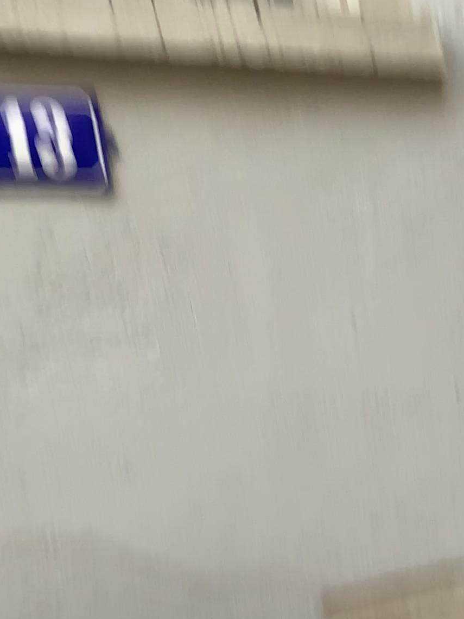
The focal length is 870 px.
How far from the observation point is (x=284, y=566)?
1231 mm

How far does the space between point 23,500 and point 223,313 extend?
405 millimetres

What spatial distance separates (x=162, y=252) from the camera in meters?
1.32

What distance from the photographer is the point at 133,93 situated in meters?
1.40

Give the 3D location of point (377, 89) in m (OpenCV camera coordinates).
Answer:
(0.26, -0.40, 1.59)

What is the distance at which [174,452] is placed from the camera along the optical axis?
4.03 ft

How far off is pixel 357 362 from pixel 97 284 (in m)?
0.43

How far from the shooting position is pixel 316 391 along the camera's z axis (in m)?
1.34

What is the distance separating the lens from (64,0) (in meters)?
1.40

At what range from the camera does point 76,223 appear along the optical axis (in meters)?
1.29

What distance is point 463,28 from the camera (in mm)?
1722

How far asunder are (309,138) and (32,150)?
0.47 meters

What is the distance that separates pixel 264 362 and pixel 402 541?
1.13 ft

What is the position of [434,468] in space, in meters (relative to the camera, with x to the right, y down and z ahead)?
(0.32, 0.25, 1.38)

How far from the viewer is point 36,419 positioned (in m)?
1.17

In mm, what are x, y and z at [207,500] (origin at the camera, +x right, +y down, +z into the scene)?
(-35, 269, 1221)
